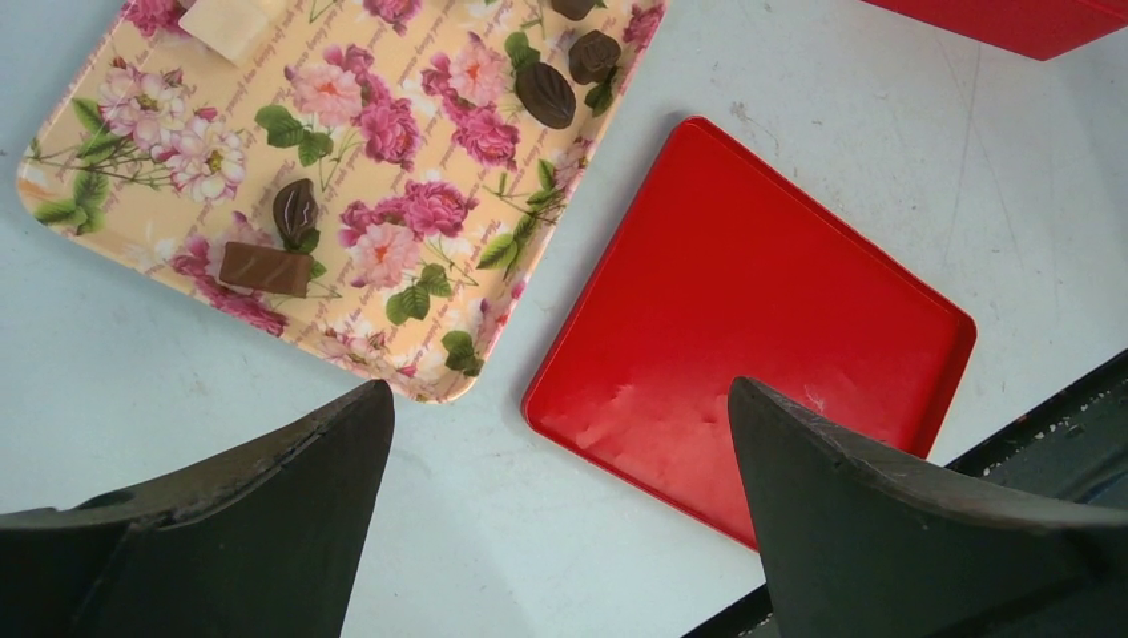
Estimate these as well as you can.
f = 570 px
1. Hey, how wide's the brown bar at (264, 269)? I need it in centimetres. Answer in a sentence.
Measured across, the brown bar at (264, 269) comes to 2.0 cm.
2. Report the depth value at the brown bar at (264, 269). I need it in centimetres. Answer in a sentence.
From the viewpoint of this photo, the brown bar at (264, 269) is 26.3 cm away.
